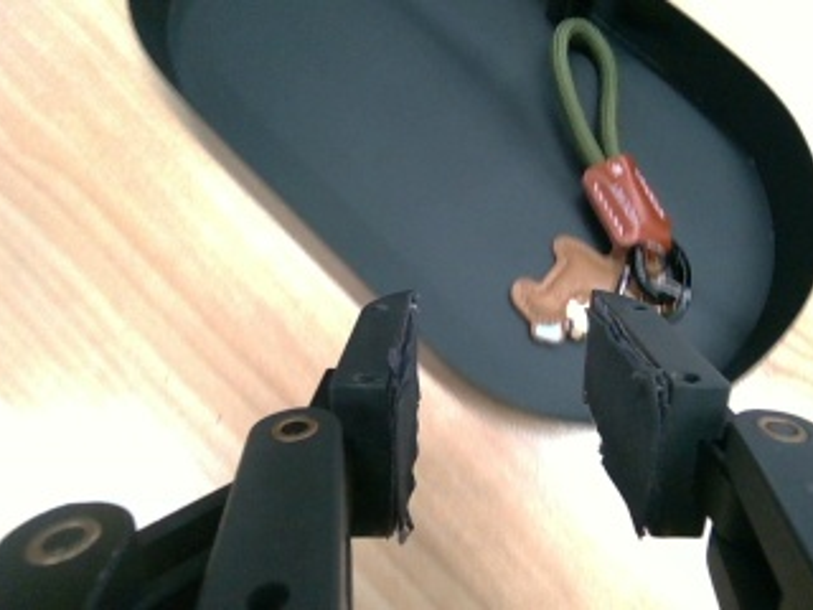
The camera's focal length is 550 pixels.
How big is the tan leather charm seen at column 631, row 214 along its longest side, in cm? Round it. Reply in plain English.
The estimated length of the tan leather charm seen at column 631, row 214 is 4 cm.

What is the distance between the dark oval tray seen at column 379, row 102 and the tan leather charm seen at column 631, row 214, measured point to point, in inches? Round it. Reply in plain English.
The distance from the dark oval tray seen at column 379, row 102 to the tan leather charm seen at column 631, row 214 is 4 in.

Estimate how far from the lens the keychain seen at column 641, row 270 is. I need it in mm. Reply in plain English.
From where the picture was taken, the keychain seen at column 641, row 270 is about 198 mm away.

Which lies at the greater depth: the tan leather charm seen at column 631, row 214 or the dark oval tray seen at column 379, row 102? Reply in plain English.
Between the tan leather charm seen at column 631, row 214 and the dark oval tray seen at column 379, row 102, the more distant from the lens is the dark oval tray.

